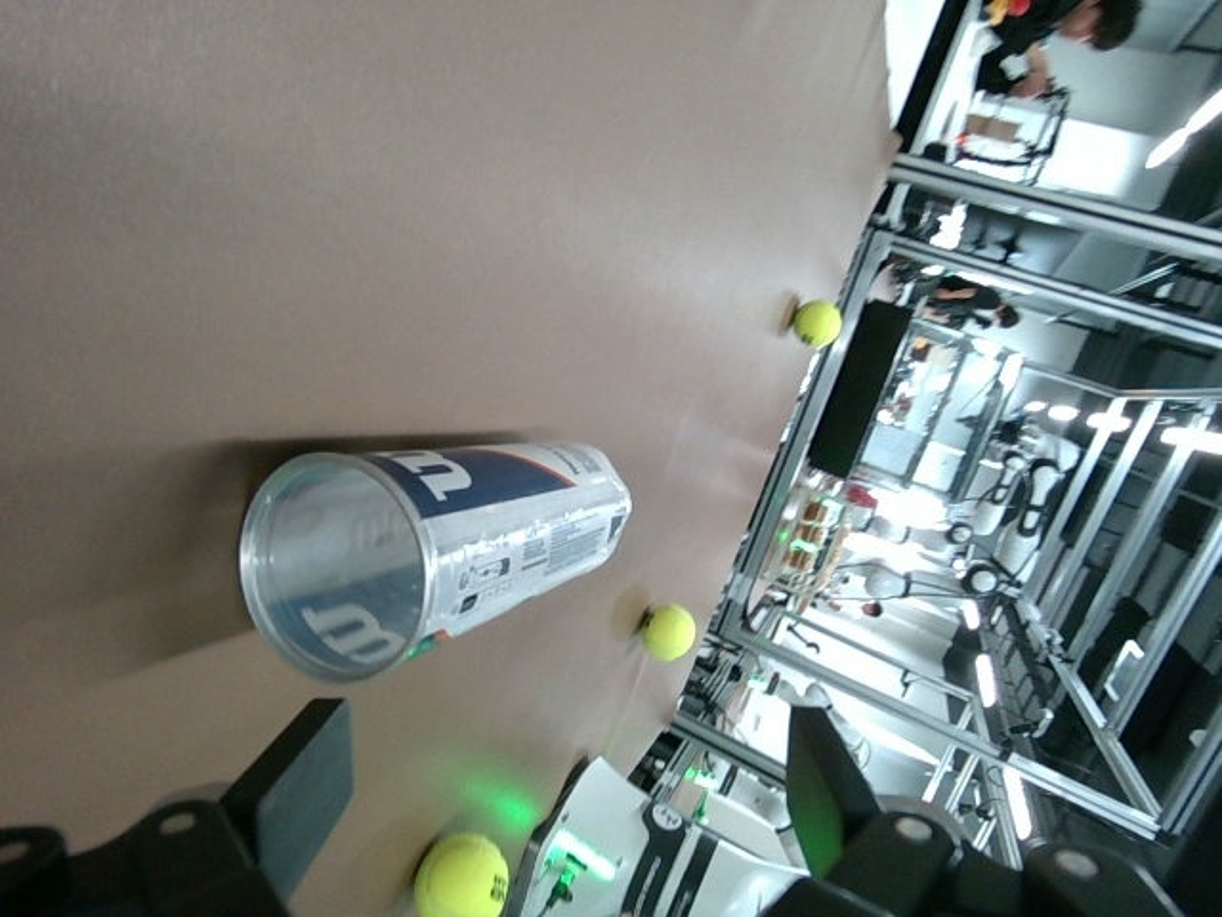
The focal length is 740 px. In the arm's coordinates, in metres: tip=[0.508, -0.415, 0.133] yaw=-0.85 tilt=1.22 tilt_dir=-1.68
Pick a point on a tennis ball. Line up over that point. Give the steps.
Tennis ball: pixel (464, 874)
Where the gripper would land: (137, 512)
Offset right in the picture ≈ 0.006 m
Offset up in the picture ≈ -0.402 m
Picture right, in the arm's axes = (cos(yaw), sin(yaw)) = (cos(-0.85), sin(-0.85)) = (0.660, -0.751)
Picture up, in the arm's axes = (-sin(yaw), cos(yaw)) = (0.751, 0.660)
Move = offset right × picture right + offset up × picture up = 0.006 × (0.660, -0.751) + (-0.402) × (0.751, 0.660) = (-0.298, -0.270) m
Goal = tip + move = (0.508, -0.415) + (-0.298, -0.270) = (0.210, -0.685) m
Distance to move = √((-0.298)² + (-0.270)²) = 0.402 m
Lined up already (within 0.02 m)? 0.402 ≥ 0.02, so no
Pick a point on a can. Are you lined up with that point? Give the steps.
Can: pixel (478, 549)
Where the gripper would land: (137, 512)
Offset right in the picture ≈ 0.063 m
Offset up in the picture ≈ -0.057 m
Picture right, in the arm's axes = (cos(yaw), sin(yaw)) = (cos(-0.85), sin(-0.85)) = (0.660, -0.751)
Picture up, in the arm's axes = (-sin(yaw), cos(yaw)) = (0.751, 0.660)
Move = offset right × picture right + offset up × picture up = 0.063 × (0.660, -0.751) + (-0.057) × (0.751, 0.660) = (-0.001, -0.085) m
Goal = tip + move = (0.508, -0.415) + (-0.001, -0.085) = (0.507, -0.500) m
Distance to move = √((-0.001)² + (-0.085)²) = 0.085 m
Lined up (within 0.02 m)? 0.085 ≥ 0.02, so no
